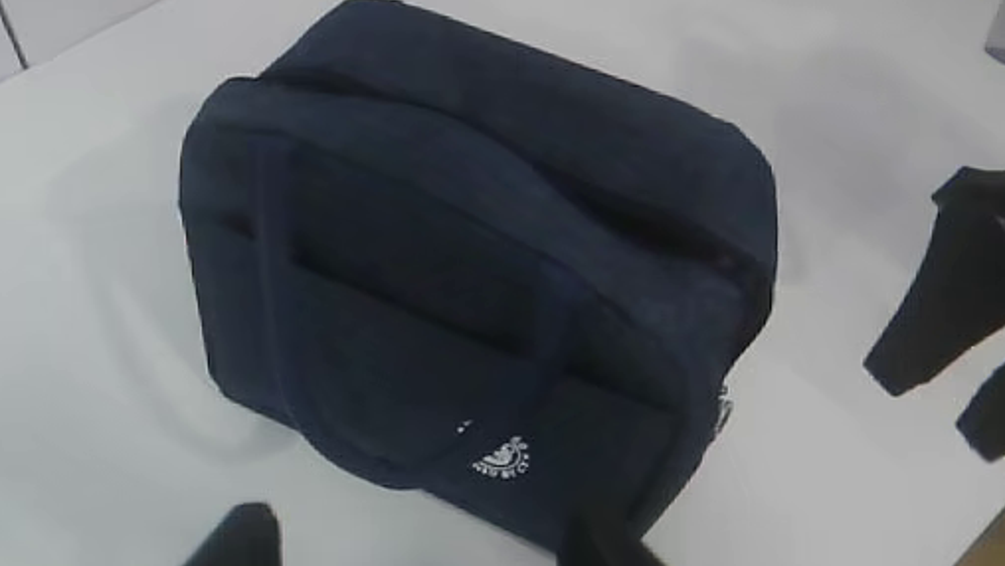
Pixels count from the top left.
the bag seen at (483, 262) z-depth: 34.7 cm
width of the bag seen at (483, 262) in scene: 22.8 cm
